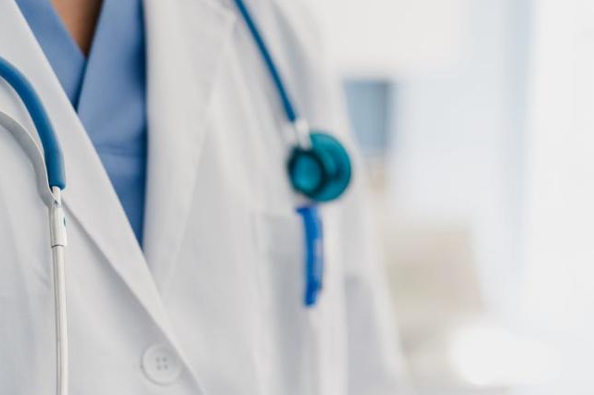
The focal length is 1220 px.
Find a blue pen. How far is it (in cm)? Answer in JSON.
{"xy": [312, 253], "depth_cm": 74.9}
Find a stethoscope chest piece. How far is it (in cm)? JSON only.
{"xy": [320, 168], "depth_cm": 75.3}
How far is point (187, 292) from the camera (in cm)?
69.7
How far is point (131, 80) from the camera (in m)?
0.719
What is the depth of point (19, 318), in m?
0.622
